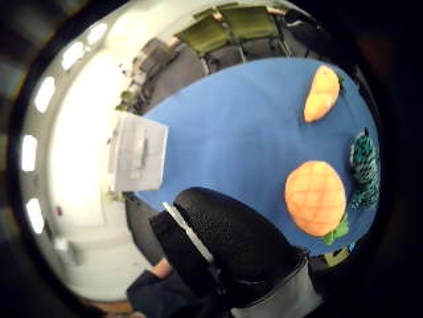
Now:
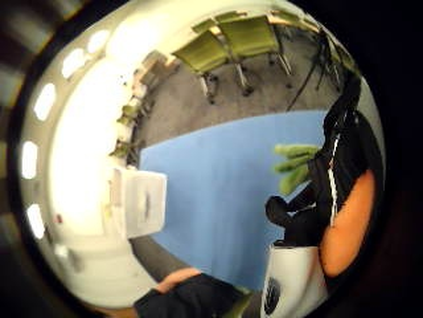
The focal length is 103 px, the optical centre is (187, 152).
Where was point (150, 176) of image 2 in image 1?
[150, 122]
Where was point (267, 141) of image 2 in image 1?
[265, 74]
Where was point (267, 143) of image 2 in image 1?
[266, 75]
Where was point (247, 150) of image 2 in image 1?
[249, 82]
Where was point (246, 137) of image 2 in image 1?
[246, 74]
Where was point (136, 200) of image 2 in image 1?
[133, 144]
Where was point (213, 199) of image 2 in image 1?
[219, 131]
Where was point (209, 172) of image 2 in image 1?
[213, 107]
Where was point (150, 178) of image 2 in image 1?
[150, 123]
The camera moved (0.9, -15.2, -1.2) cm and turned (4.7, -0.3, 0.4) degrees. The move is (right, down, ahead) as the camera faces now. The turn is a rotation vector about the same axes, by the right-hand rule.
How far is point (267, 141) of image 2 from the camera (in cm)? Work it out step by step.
In image 1: (265, 74)
Lens distortion: too large to triangulate
Depth by eye ≈ 19.6 cm
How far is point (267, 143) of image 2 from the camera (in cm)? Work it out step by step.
In image 1: (266, 75)
Lens distortion: too large to triangulate
Depth by eye ≈ 19.5 cm
